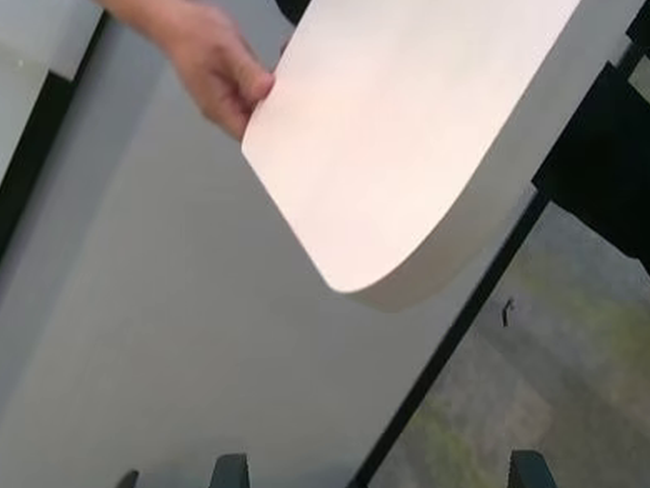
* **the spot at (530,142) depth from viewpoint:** 17 cm
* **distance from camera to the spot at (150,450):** 166 cm
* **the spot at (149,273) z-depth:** 151 cm
